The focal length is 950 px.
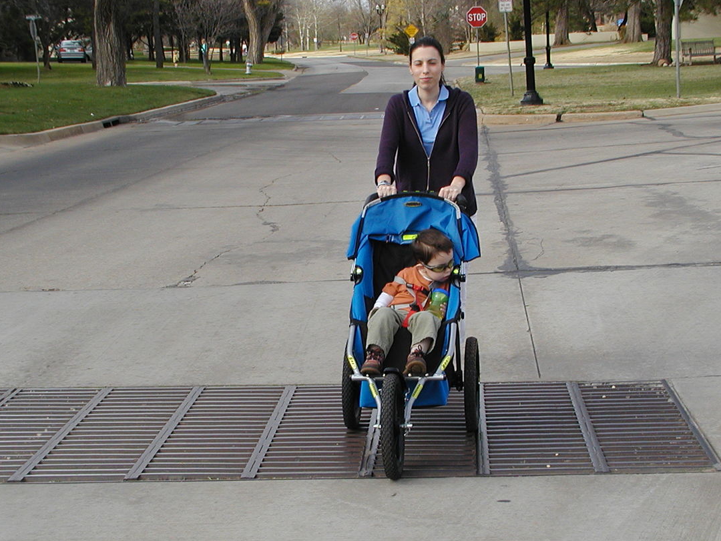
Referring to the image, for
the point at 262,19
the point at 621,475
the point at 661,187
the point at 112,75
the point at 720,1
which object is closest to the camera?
the point at 621,475

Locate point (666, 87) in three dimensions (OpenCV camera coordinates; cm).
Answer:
(847, -508, 2599)

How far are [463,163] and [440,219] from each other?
1.30ft

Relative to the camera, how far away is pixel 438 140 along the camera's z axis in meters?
5.40

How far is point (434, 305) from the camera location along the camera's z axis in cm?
479

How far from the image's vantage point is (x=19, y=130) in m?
21.8

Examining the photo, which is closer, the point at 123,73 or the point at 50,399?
the point at 50,399

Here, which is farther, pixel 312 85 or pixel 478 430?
pixel 312 85

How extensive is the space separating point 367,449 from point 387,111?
1.94 m

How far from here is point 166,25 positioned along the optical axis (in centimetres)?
7097

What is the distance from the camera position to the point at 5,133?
2114cm

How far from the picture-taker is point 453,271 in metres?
4.84

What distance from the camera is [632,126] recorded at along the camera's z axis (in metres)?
18.0

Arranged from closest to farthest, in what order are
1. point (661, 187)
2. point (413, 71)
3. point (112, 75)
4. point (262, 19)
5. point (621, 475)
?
point (621, 475)
point (413, 71)
point (661, 187)
point (112, 75)
point (262, 19)

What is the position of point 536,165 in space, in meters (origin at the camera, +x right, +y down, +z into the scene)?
(2.61, -1.56, 14.00)

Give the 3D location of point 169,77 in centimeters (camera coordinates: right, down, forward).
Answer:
(-984, -998, 4962)

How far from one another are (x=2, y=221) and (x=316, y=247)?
15.0 feet

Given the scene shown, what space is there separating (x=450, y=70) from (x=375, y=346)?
46605 millimetres

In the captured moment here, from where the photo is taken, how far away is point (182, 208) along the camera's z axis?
12064mm

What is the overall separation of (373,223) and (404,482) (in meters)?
1.40

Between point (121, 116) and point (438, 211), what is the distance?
2301cm

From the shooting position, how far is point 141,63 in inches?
2808

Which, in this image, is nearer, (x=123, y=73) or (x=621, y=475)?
(x=621, y=475)
